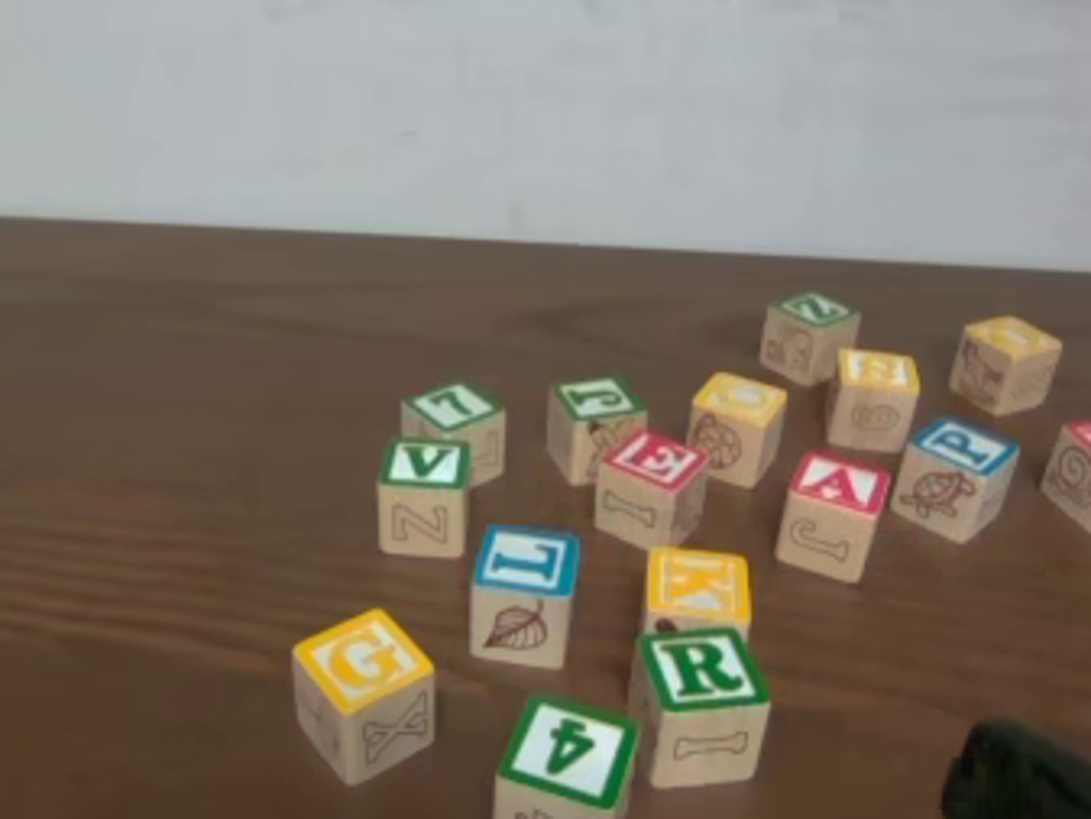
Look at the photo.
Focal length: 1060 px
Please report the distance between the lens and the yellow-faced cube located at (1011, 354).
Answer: Approximately 43.8 centimeters
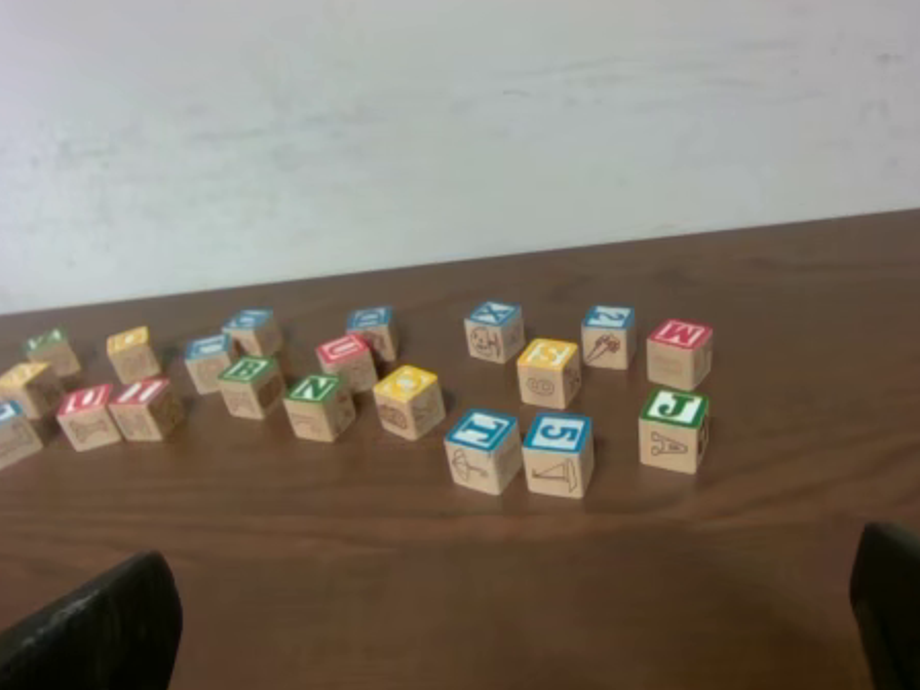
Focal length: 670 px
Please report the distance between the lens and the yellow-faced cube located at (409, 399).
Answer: Approximately 38.5 centimeters
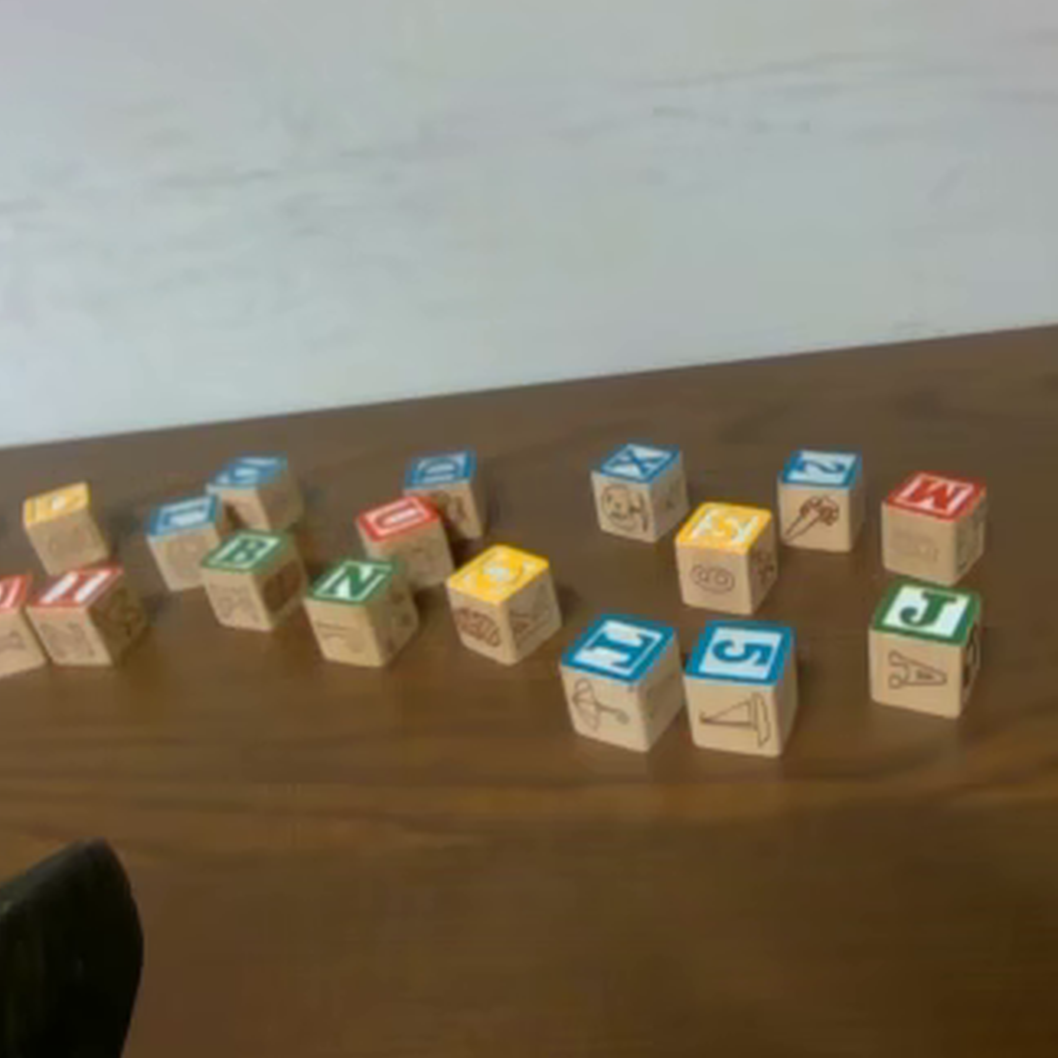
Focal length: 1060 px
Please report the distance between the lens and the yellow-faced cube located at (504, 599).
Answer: Approximately 38.5 centimeters
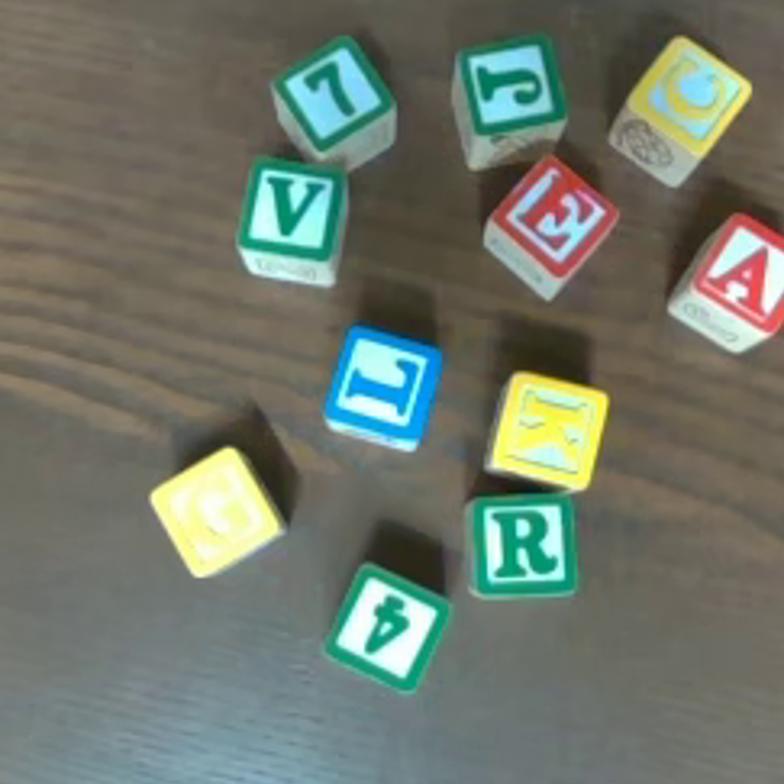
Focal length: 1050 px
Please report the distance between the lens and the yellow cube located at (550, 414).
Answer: Approximately 31.7 centimeters
